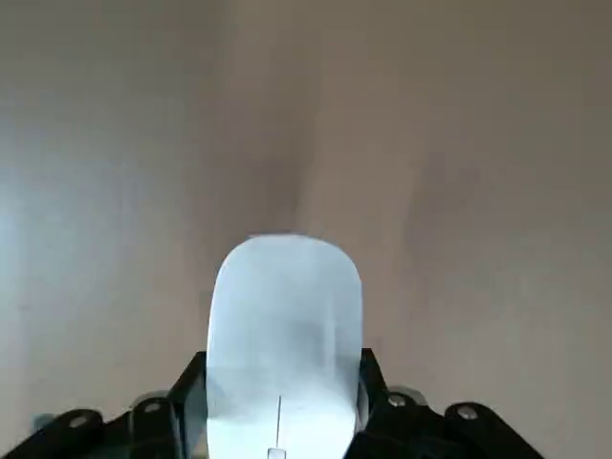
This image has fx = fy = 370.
[request] What is the depth value of the spot at pixel [440, 317], in cm? Leave out the unit.
[reply] 24.2
[request] Estimate the distance between the camera and the spot at pixel [414, 280]. Use cm. Leave out the unit.
[reply] 23.8
[request] Is it more than 10 cm from the camera to the spot at pixel [458, 55]?
[reply] yes
